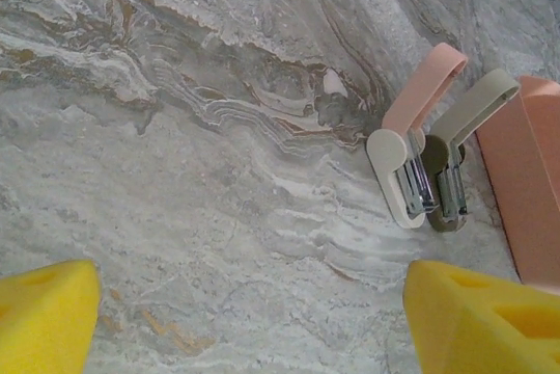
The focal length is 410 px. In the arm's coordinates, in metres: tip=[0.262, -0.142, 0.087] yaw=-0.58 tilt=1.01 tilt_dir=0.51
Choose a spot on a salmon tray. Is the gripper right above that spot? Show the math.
Salmon tray: pixel (531, 182)
Where the gripper would land: (131, 290)
Error right in the picture ≈ 0.302 m
Error up in the picture ≈ 0.082 m
Picture right, in the arm's axes = (cos(yaw), sin(yaw)) = (cos(-0.58), sin(-0.58)) = (0.836, -0.548)
Picture up, in the arm's axes = (-sin(yaw), cos(yaw)) = (0.548, 0.836)
Move = error right × picture right + error up × picture up = 0.302 × (0.836, -0.548) + 0.082 × (0.548, 0.836) = (0.297, -0.097) m
Goal = tip + move = (0.262, -0.142) + (0.297, -0.097) = (0.559, -0.239) m
Distance to move = √(0.297² + (-0.097)²) = 0.312 m
Lined up (within 0.02 m)? 0.312 ≥ 0.02, so no
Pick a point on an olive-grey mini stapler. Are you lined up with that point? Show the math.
Olive-grey mini stapler: pixel (458, 153)
Where the gripper would land: (131, 290)
Error right in the picture ≈ 0.212 m
Error up in the picture ≈ 0.090 m
Picture right, in the arm's axes = (cos(yaw), sin(yaw)) = (cos(-0.58), sin(-0.58)) = (0.836, -0.548)
Picture up, in the arm's axes = (-sin(yaw), cos(yaw)) = (0.548, 0.836)
Move = error right × picture right + error up × picture up = 0.212 × (0.836, -0.548) + 0.090 × (0.548, 0.836) = (0.227, -0.041) m
Goal = tip + move = (0.262, -0.142) + (0.227, -0.041) = (0.489, -0.183) m
Distance to move = √(0.227² + (-0.041)²) = 0.231 m
Lined up (within 0.02 m)? 0.231 ≥ 0.02, so no
